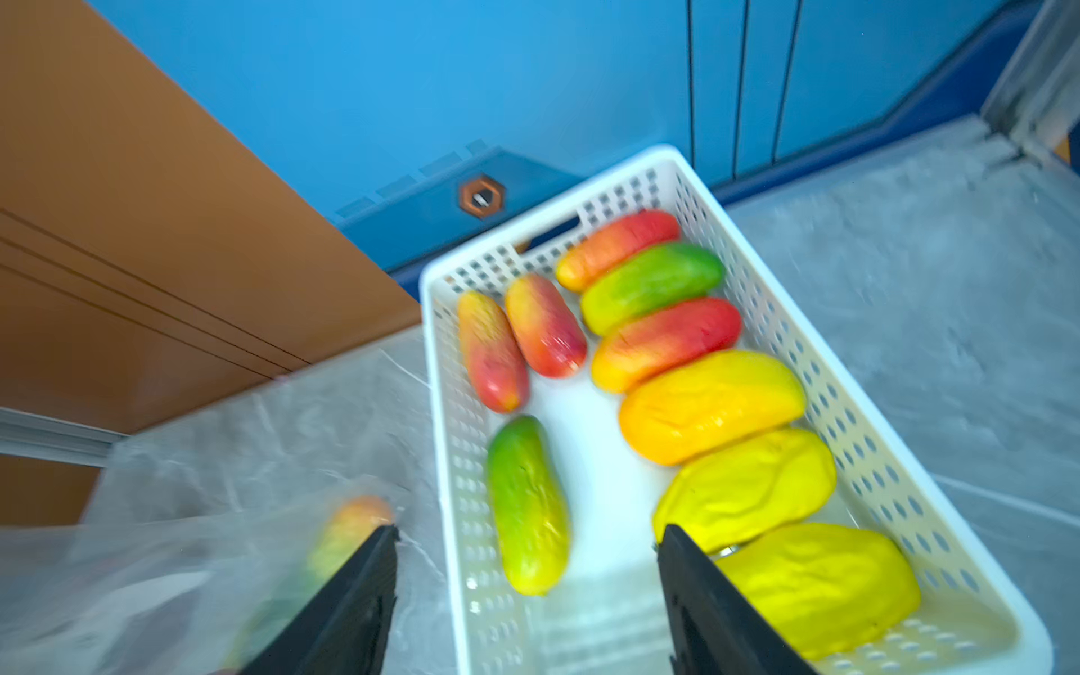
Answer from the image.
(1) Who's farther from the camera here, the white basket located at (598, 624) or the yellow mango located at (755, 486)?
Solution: The white basket.
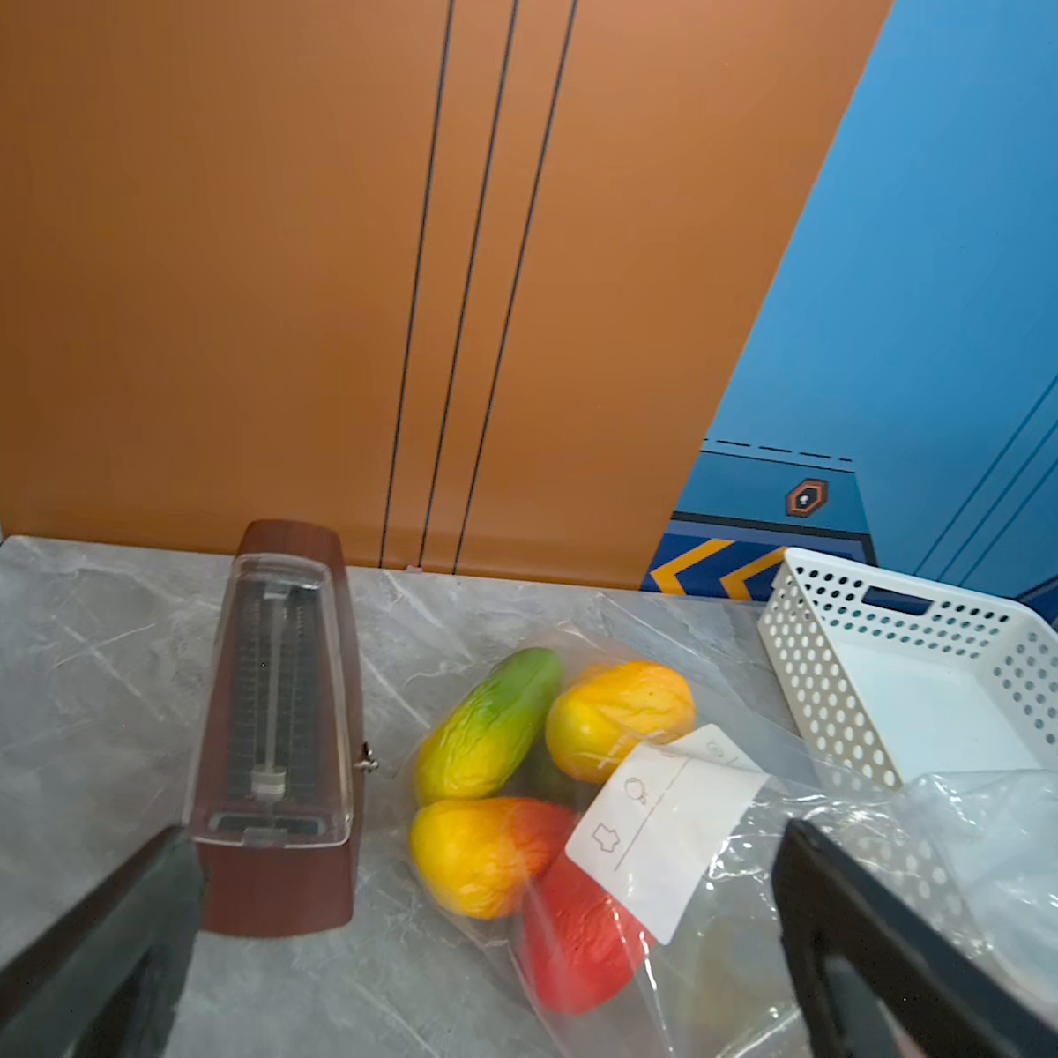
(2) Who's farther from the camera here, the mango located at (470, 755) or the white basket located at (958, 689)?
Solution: The white basket.
